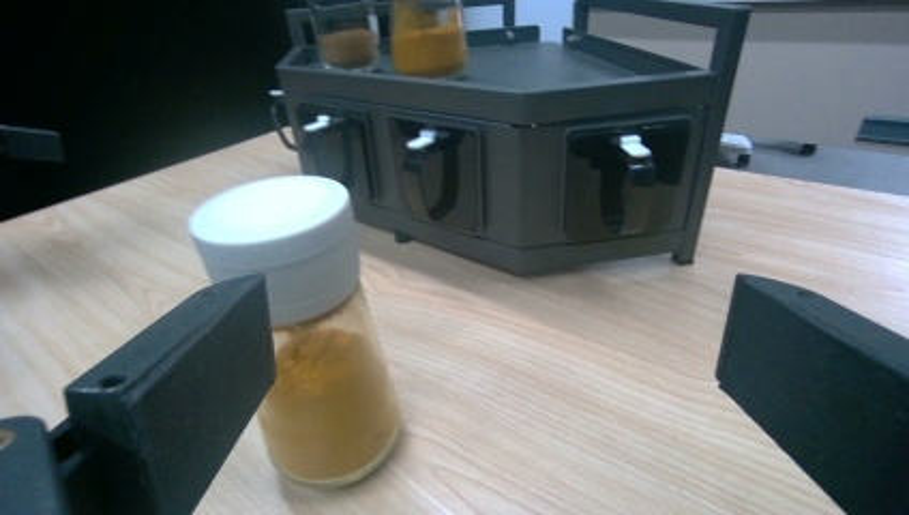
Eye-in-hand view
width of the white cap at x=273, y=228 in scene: 2.1 in.
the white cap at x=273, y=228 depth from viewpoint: 6.3 in.
